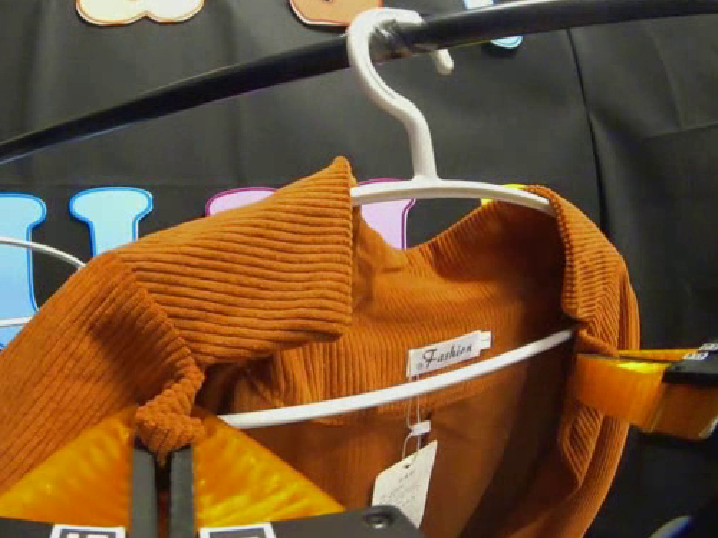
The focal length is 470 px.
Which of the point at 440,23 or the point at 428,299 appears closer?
the point at 440,23

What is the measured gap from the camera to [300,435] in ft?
0.63

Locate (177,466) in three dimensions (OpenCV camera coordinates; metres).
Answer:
(-0.039, 0.059, 0.102)

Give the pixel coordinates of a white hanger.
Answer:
(418, 157)

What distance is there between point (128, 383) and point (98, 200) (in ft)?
1.95

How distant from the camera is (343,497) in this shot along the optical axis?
0.658 feet

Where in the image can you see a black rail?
(533, 15)

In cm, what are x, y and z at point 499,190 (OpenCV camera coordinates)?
(7.5, -4.1, 22.7)

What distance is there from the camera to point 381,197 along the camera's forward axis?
7.27 inches

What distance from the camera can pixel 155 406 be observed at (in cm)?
11.7

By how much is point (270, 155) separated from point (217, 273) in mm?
622

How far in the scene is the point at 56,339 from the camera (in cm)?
11.5

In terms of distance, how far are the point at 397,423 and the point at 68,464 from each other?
0.16 m

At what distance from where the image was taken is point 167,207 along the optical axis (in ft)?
2.11

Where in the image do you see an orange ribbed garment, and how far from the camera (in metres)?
(273,301), 0.128 metres

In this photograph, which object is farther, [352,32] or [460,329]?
[460,329]

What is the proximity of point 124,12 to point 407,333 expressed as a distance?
79.1cm

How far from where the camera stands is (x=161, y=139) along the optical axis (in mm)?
635

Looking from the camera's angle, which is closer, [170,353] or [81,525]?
[81,525]

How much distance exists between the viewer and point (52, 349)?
4.48 inches
